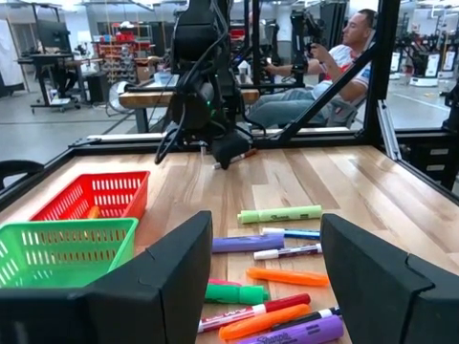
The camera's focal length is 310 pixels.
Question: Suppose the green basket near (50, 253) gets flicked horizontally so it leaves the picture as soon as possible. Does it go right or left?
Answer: Left.

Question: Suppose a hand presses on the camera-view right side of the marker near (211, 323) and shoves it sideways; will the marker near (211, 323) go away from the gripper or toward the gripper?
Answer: Away from the gripper.

